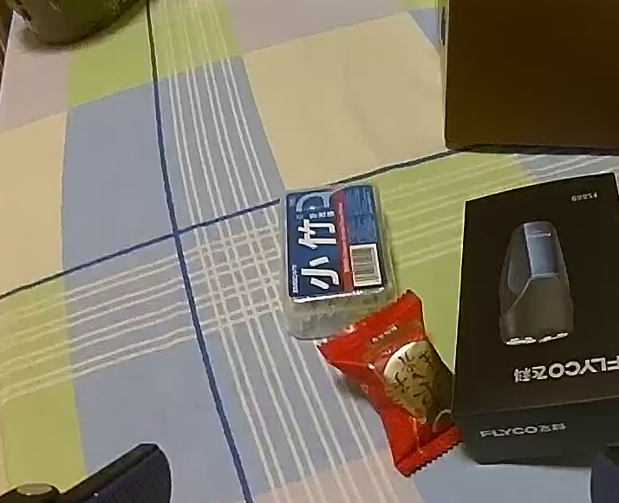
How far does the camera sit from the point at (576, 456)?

~9.4 inches

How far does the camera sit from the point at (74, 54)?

~21.9 inches

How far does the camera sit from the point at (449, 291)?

~13.1 inches

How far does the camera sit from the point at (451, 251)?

~13.8 inches

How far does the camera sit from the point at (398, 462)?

~10.2 inches

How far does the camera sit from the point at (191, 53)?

~20.5 inches

